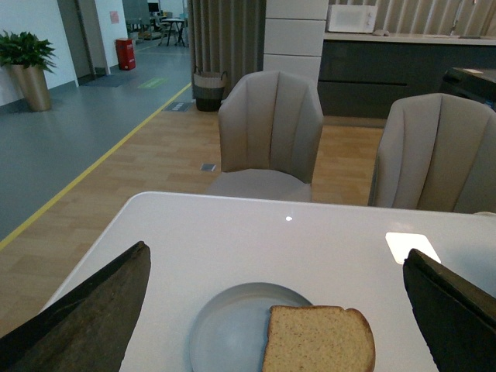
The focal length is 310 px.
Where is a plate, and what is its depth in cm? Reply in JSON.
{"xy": [228, 337], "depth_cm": 45.7}
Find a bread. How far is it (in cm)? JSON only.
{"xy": [314, 339], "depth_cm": 43.7}
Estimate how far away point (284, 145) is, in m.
1.287
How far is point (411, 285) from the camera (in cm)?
9.7
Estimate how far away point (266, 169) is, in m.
1.443
